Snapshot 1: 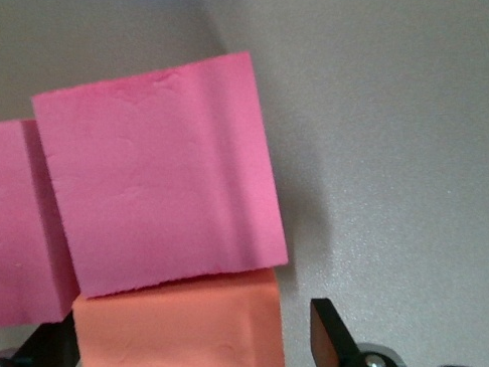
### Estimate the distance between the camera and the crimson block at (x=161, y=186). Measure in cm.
10.5

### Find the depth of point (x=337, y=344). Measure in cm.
11.9

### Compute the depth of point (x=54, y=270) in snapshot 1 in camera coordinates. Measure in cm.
10.7

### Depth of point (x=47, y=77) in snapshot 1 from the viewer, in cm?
15.7

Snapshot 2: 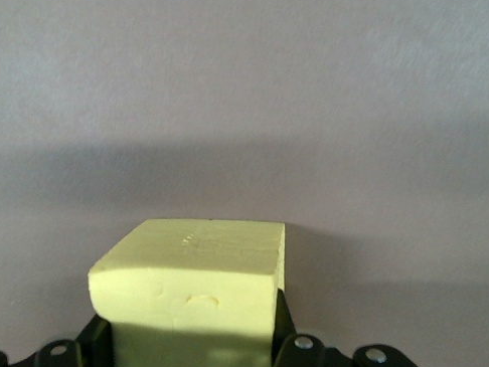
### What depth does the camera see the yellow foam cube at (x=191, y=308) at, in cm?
11.8

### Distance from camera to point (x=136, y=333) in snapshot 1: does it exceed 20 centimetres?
No.

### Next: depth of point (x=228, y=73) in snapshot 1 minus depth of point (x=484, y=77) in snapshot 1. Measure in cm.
-6.2

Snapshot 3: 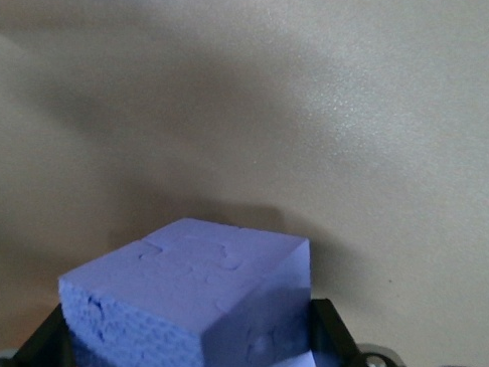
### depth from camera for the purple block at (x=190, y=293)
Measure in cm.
11.2

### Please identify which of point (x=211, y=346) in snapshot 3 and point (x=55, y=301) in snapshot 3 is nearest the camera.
point (x=211, y=346) in snapshot 3

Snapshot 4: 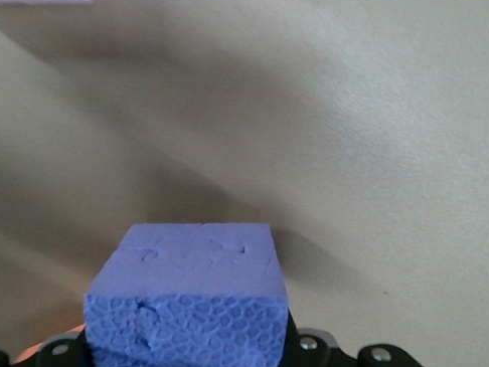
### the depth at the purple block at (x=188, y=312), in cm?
11.0

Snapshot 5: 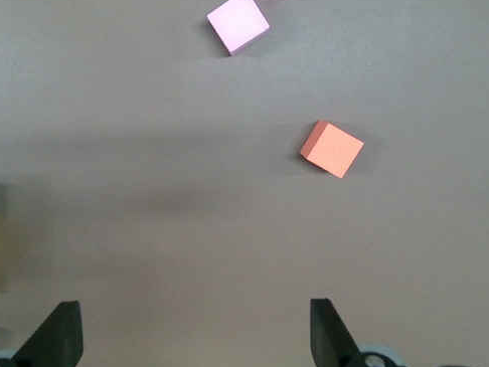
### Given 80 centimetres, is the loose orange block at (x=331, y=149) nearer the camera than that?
Yes.

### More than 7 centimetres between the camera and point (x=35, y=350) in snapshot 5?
Yes.

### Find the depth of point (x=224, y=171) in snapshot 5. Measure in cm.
62.2

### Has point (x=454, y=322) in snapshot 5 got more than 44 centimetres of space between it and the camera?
Yes.

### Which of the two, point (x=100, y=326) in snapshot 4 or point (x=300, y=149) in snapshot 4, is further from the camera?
point (x=300, y=149) in snapshot 4

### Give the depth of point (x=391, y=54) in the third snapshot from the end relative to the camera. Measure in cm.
15.2

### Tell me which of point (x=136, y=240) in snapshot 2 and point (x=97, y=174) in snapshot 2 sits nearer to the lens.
point (x=136, y=240) in snapshot 2

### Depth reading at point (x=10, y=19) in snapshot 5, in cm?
56.3

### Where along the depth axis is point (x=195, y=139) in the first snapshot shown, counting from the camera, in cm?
10.3

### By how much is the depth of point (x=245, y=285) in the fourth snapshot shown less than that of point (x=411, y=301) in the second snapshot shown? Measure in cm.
5.6

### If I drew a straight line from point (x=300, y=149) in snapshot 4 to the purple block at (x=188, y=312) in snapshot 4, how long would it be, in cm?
9.6

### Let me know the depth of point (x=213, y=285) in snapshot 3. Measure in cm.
11.6

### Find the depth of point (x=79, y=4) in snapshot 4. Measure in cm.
16.6

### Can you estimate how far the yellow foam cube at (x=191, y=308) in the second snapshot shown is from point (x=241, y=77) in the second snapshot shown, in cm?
9.5

